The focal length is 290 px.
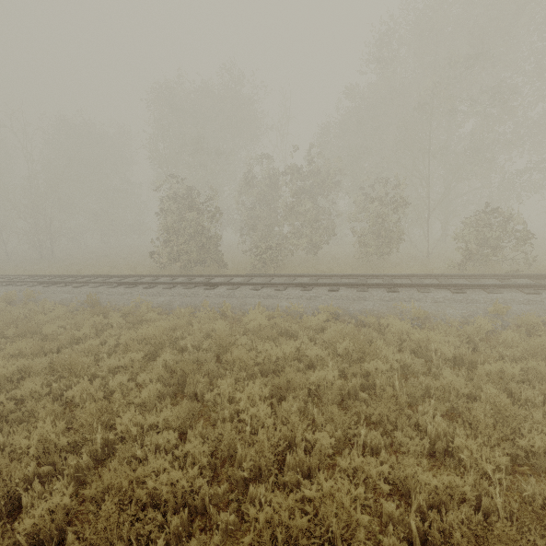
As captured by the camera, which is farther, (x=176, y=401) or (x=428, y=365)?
(x=428, y=365)

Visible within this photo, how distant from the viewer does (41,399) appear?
5.68 meters

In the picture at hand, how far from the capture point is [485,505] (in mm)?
3234

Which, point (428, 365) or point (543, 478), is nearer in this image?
point (543, 478)

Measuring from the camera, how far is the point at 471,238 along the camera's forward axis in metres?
13.3

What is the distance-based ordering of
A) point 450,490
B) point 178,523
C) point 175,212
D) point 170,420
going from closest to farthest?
point 178,523, point 450,490, point 170,420, point 175,212

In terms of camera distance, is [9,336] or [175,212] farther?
[175,212]

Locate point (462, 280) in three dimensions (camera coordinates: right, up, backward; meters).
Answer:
(7.13, -0.27, -11.06)

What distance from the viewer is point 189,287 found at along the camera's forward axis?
40.2ft

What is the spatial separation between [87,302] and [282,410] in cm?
971

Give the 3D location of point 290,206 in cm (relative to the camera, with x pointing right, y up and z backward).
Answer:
(104, 391, -1739)

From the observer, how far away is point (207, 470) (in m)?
4.03

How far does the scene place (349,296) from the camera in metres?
10.1

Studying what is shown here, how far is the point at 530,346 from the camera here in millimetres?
6104

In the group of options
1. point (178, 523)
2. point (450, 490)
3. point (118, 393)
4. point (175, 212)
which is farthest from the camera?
point (175, 212)

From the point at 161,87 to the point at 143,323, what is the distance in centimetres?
2518

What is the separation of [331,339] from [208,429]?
3666 mm

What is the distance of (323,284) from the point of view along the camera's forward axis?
11041 mm

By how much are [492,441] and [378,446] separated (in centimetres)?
139
